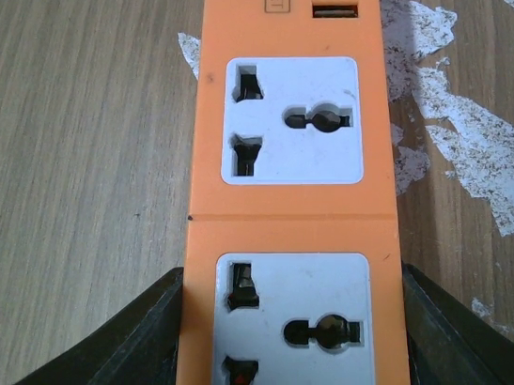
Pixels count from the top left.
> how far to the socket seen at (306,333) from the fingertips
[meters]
0.017 m
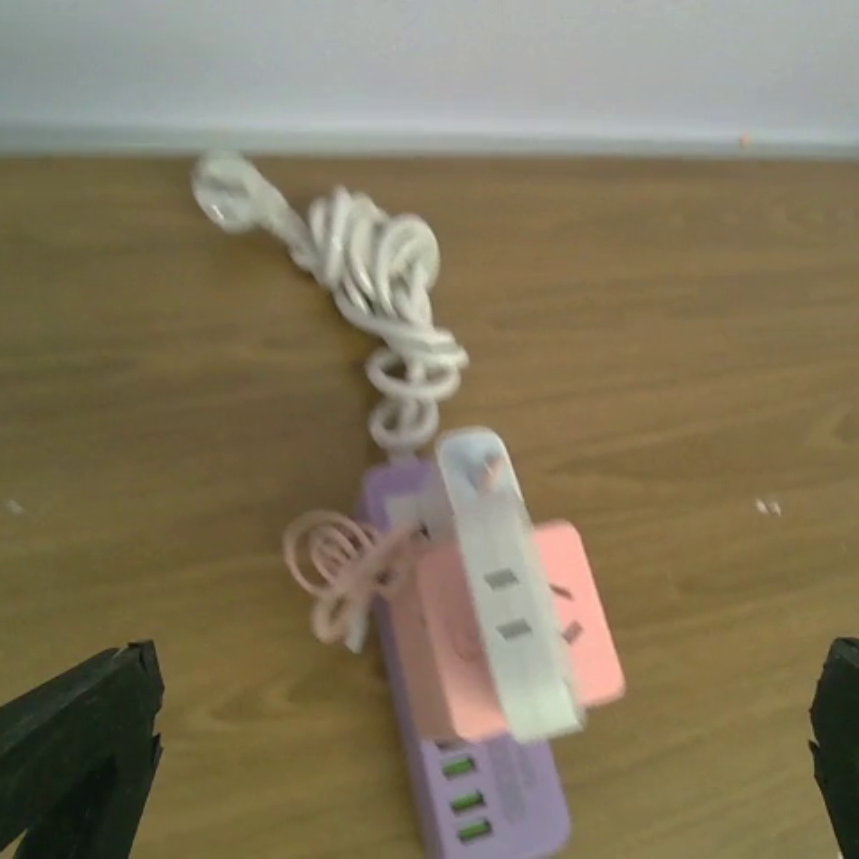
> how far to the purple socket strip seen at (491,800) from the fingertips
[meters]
0.188 m
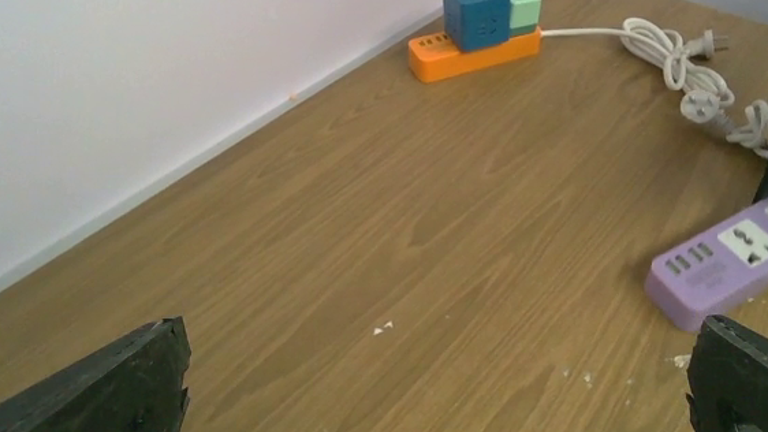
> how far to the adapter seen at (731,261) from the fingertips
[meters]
0.370 m
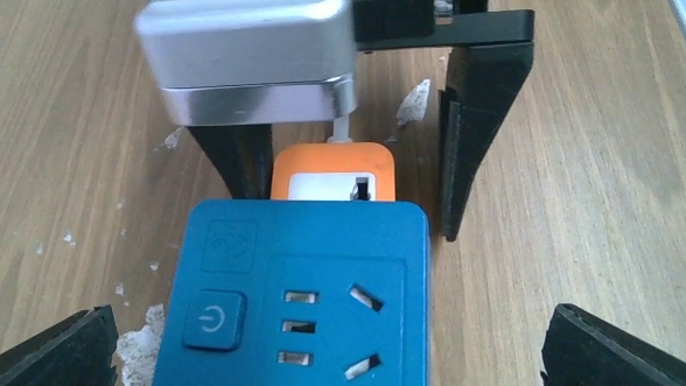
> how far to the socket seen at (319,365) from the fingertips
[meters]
0.006 m
